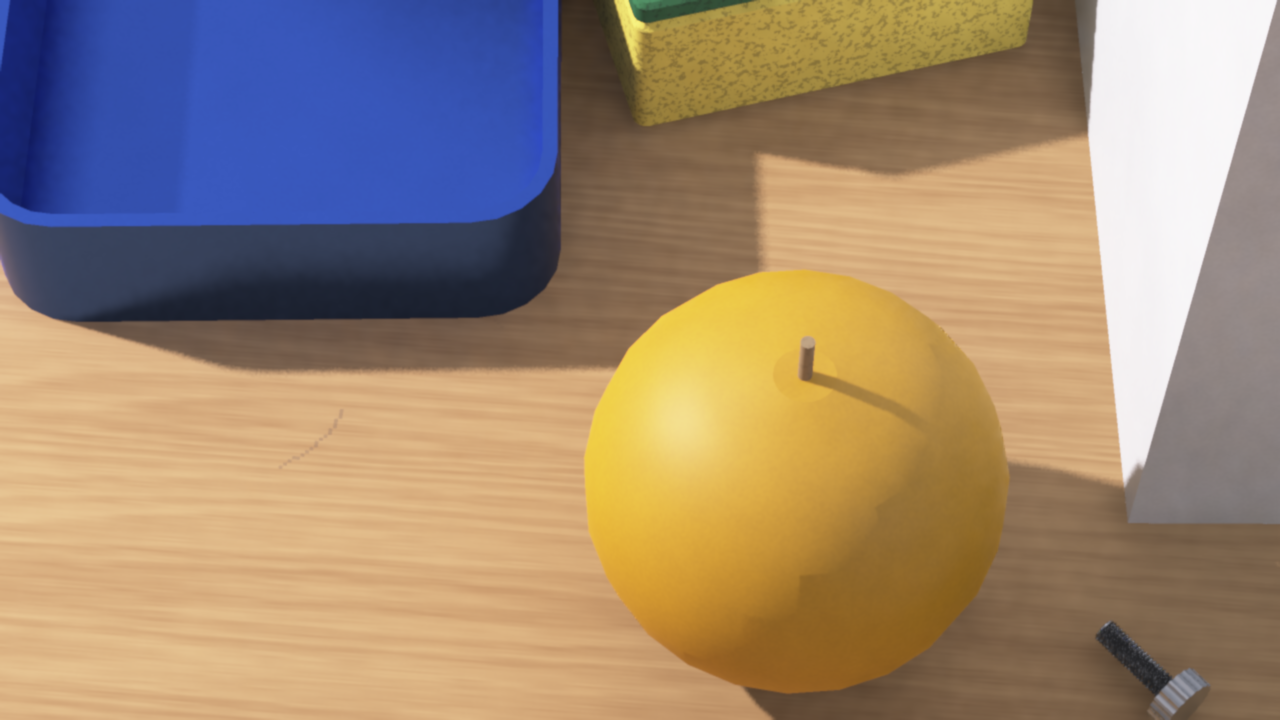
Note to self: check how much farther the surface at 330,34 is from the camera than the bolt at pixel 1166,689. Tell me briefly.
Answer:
Looks like 9.4 centimeters.
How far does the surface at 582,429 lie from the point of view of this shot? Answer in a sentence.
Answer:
The depth is 57.3 centimeters.
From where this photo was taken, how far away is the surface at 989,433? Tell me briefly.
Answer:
51.0 centimeters or so.
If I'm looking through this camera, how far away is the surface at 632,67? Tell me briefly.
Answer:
About 60.0 centimeters.
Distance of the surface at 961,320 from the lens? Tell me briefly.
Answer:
Roughly 58.8 centimeters from the viewpoint.
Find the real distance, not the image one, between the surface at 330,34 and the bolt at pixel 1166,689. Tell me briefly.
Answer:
Looks like 22.8 centimeters.
